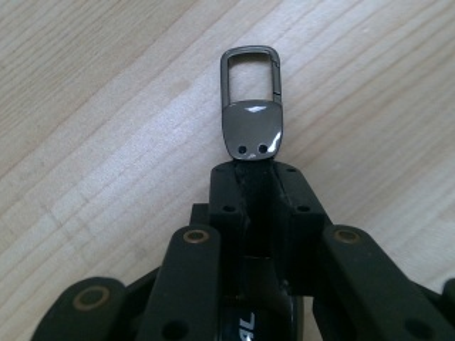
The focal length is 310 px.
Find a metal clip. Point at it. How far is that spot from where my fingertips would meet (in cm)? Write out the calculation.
Where the fingertips would meet: at (248, 191), depth ≈ 11.4 cm
Metal clip: at (252, 117), depth ≈ 9.1 cm
Forward = object depth - fingertip depth = 9.1 - 11.4 = -2.3 cm
Right of the fingertips ≈ -0.1 cm
Down from the fingertips ≈ -2.3 cm
Distance = √(forward² + right² + down²) = √((-2.3)² + (-0.1)² + (-2.3)²) = 3.3 cm
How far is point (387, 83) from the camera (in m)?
0.12
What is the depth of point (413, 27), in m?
0.11
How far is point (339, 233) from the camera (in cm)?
7.5
